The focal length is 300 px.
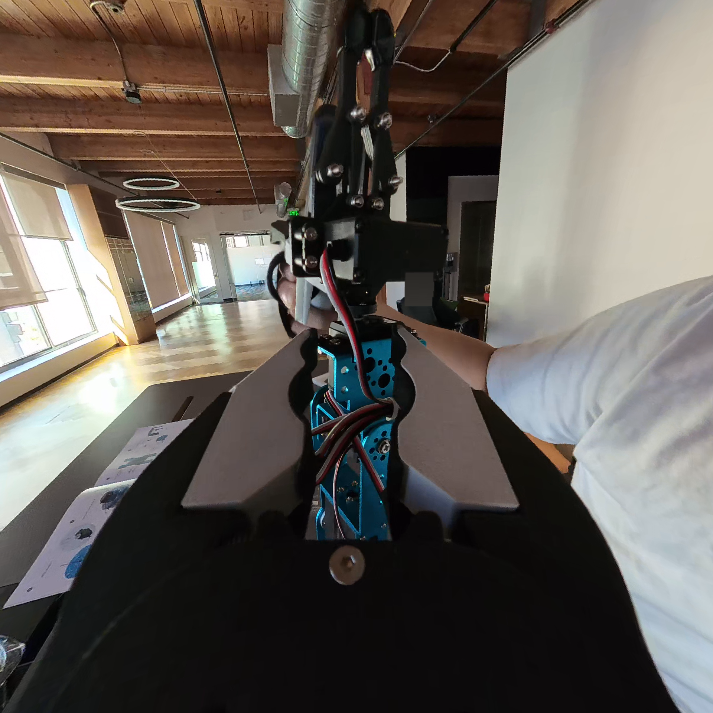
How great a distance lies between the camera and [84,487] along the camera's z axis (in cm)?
54.5

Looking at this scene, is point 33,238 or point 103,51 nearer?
point 103,51

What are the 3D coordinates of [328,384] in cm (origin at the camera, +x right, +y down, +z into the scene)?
(-1.4, 1.4, 15.3)

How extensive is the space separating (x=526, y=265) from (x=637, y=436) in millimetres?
3032

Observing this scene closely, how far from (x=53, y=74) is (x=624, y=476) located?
480.8cm

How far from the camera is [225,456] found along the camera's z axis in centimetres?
7.3

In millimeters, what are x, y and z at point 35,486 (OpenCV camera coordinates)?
(-2288, 925, 2132)

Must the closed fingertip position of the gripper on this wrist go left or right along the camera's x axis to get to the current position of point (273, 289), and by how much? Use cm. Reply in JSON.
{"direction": "left", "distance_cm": 6.2}

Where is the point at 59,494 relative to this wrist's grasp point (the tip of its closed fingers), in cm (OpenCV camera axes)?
(-53.0, 26.1, 38.1)

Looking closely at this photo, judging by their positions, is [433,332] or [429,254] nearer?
[429,254]

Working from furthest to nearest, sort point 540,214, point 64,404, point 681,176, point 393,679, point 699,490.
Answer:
1. point 64,404
2. point 540,214
3. point 681,176
4. point 699,490
5. point 393,679

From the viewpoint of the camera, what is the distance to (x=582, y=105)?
2113 mm

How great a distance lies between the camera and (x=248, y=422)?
83 mm

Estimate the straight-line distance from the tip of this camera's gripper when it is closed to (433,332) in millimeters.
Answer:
289

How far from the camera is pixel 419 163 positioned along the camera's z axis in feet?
16.391

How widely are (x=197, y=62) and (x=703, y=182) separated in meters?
4.246

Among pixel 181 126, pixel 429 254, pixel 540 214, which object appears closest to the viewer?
pixel 429 254

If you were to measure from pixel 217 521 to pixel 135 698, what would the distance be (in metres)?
0.025

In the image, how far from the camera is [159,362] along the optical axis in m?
4.676

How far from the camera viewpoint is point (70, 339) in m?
4.863

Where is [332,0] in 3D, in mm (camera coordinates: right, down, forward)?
(-136, -1985, 1667)

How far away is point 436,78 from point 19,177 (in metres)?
5.703

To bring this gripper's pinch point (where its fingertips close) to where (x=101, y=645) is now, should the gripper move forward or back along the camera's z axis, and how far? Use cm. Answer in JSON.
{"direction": "back", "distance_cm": 11.0}

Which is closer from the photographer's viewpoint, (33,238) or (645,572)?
(645,572)

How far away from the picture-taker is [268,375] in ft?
0.329

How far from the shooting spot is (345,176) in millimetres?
123

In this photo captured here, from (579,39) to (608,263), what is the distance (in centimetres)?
157.0
